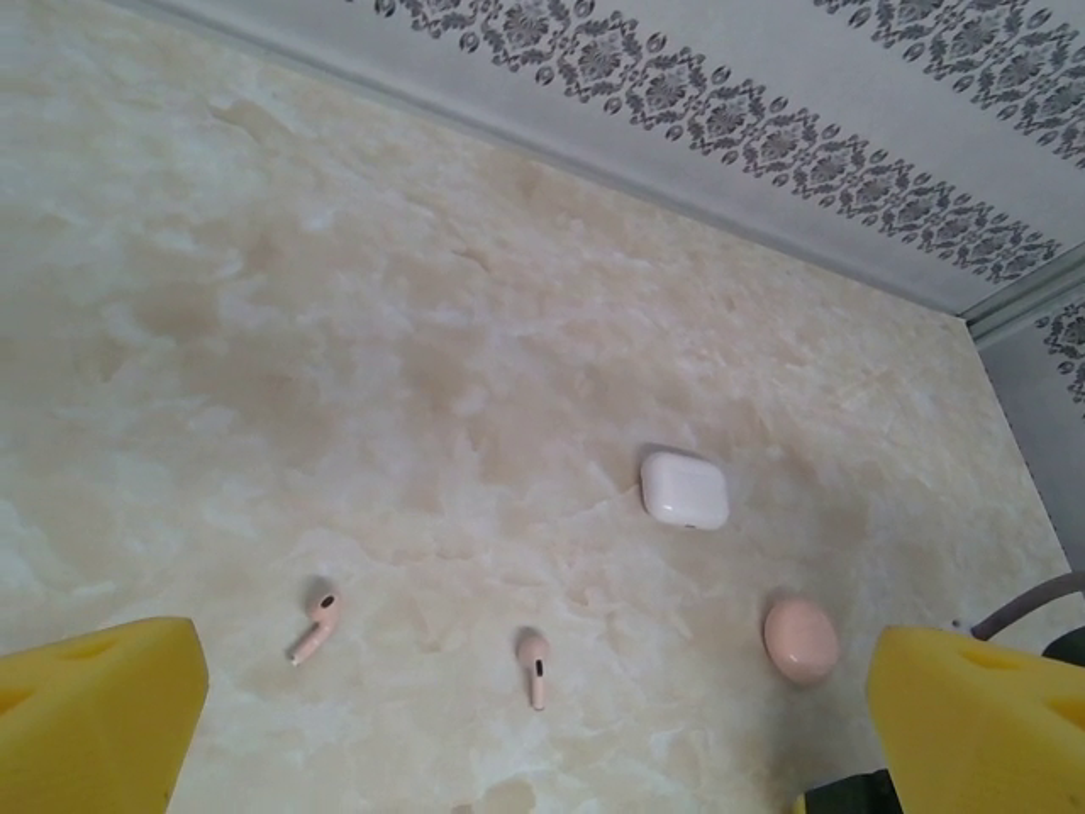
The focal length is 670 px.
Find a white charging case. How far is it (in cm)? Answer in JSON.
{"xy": [685, 489], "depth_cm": 40.0}
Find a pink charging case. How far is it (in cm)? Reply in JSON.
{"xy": [801, 638], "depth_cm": 39.0}
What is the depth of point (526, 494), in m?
0.370
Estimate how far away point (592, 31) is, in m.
0.459
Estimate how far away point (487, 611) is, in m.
0.329
